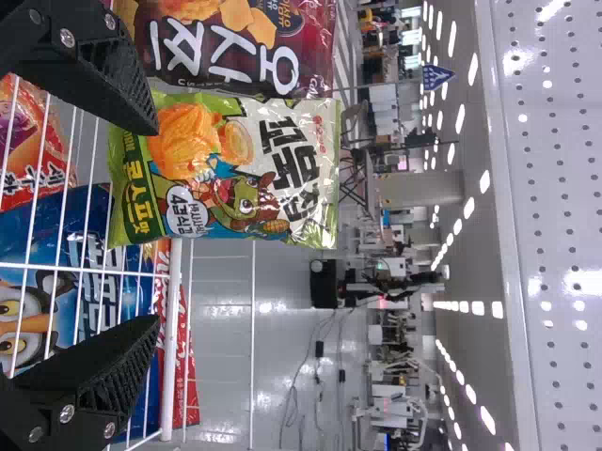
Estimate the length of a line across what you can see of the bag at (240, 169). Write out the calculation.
Real size ≈ 22.6 cm
Endpoints: (109, 169), (337, 170)
Size in pixels = √((337 − 109)² + (170 − 169)²) = 228 px
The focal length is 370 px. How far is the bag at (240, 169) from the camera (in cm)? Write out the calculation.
Depth = focal length × real size ÷ size in pixels = 370 × 22.6 ÷ 228 = 36.7 cm
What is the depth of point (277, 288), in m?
3.214
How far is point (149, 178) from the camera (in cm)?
32.5
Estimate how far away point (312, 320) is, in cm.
388.9
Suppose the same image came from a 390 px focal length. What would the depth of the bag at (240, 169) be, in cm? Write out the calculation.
Depth = focal length × real size ÷ size in pixels = 390 × 22.6 ÷ 228 = 38.7 cm
